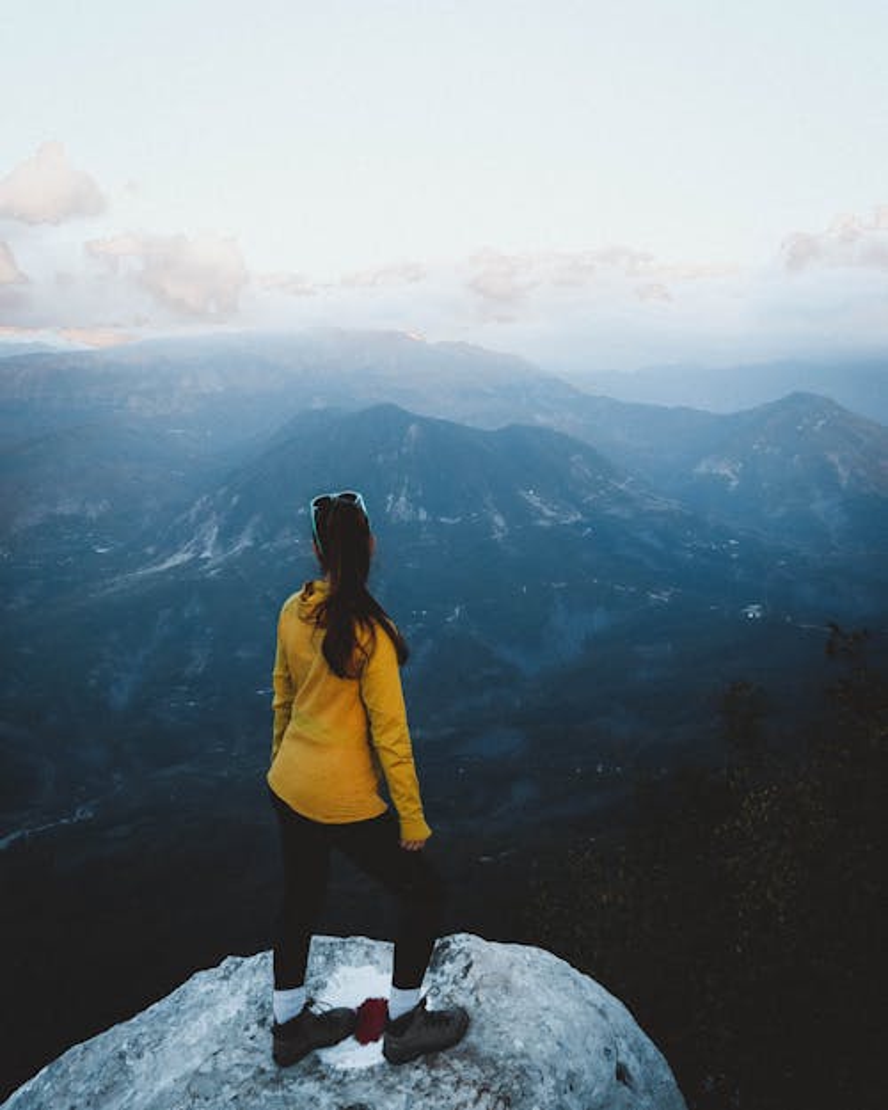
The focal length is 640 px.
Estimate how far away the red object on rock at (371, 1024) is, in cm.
478.9
